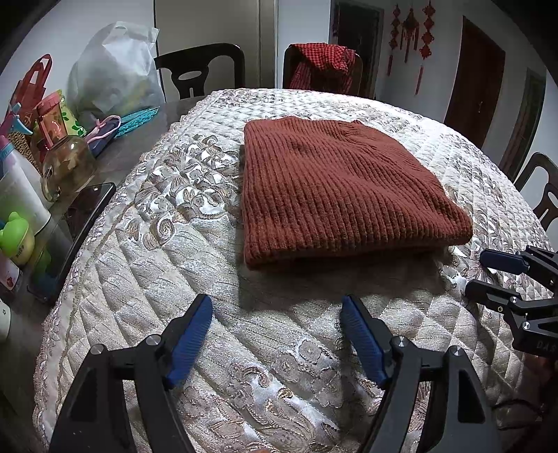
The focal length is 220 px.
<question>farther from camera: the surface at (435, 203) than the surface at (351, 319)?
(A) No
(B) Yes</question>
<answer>B</answer>
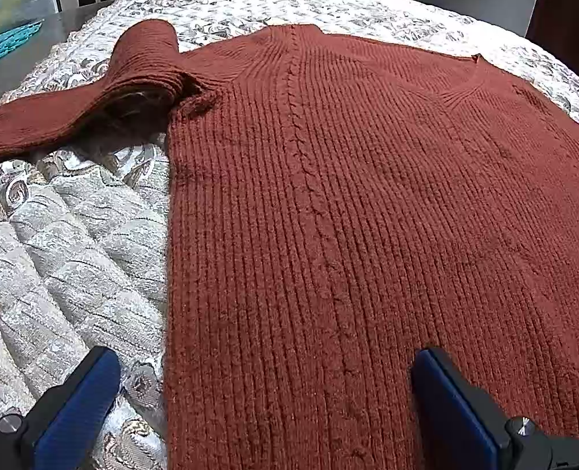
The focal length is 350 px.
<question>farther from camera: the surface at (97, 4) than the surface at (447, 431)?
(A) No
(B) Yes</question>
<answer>B</answer>
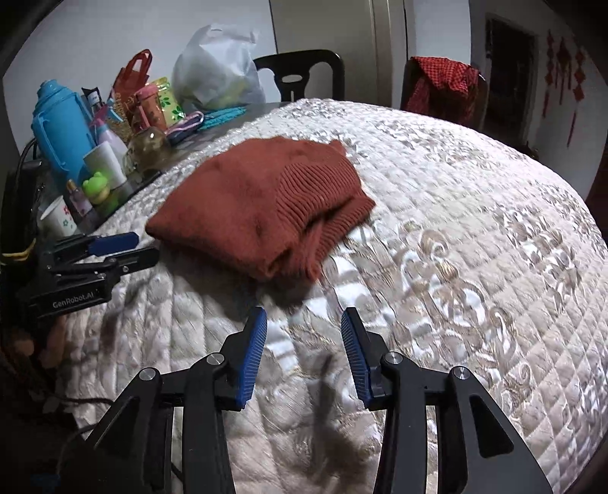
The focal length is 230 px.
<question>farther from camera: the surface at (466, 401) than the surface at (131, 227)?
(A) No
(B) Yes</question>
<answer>A</answer>
